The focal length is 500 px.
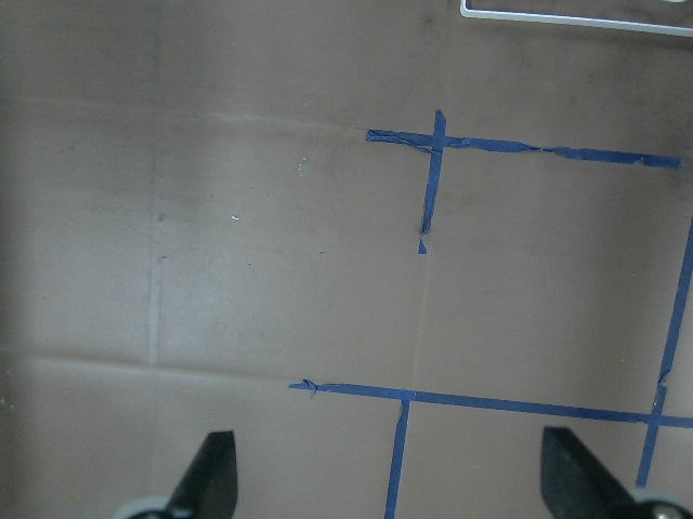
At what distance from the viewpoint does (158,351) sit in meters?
0.486

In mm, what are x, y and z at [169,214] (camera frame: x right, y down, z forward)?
(-165, -41, 463)

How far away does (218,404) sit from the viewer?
49.4 cm

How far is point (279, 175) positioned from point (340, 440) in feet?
0.864

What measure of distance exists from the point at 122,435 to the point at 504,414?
0.377 meters

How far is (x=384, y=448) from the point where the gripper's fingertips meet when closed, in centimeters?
36.0

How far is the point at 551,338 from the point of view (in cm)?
47.2

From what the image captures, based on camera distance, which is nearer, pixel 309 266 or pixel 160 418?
pixel 309 266

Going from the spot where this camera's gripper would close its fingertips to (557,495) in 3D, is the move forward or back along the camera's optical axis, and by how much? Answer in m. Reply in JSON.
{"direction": "back", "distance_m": 0.026}

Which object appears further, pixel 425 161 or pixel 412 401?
pixel 412 401

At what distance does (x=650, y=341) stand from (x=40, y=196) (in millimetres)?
583

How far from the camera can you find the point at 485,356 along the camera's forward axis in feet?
1.564

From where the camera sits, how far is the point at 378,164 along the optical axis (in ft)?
1.478

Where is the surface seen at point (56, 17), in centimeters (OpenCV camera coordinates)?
(-25.5, -21.2, 43.8)

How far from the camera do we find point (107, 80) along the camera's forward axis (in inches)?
17.53

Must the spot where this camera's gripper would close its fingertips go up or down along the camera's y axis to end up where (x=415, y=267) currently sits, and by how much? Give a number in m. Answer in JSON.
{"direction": "up", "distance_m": 0.050}

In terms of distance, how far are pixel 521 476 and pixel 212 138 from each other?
43.7 cm

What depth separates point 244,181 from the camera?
0.457 meters

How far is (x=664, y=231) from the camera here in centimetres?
45.2

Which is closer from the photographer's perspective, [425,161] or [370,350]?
[425,161]

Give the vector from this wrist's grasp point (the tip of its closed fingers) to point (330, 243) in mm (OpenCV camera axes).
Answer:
(-28, -72, 304)

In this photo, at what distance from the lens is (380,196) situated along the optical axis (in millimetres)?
455

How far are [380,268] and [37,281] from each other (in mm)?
326

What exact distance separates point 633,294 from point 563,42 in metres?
0.234

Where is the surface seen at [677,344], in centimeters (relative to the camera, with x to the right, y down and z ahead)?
(30.7, 7.9, 46.9)
